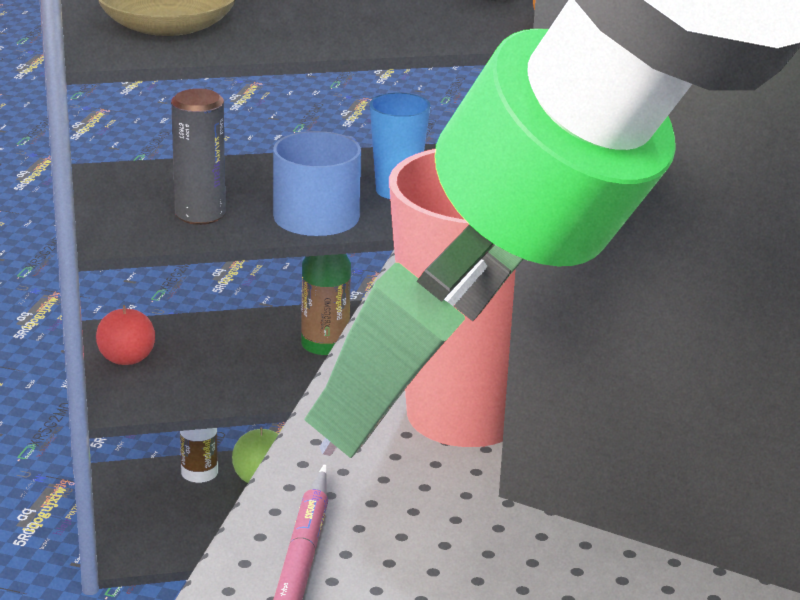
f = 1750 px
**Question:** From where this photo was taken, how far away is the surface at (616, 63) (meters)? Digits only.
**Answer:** 0.48

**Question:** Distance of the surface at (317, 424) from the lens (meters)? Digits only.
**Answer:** 0.57

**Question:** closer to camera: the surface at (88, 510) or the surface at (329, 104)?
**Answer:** surface at (88, 510)

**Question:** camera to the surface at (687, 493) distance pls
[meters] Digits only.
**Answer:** 0.68

